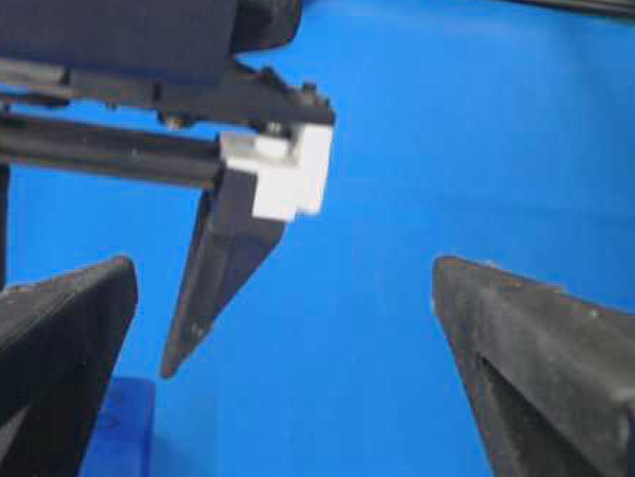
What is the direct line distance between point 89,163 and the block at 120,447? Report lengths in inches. 6.4in.
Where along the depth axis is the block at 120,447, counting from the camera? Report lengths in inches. 15.3in.
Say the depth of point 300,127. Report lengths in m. 0.272m.
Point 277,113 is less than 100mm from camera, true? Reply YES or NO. NO.
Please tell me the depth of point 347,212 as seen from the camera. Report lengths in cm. 55.9cm.
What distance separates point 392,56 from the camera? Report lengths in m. 0.680m.
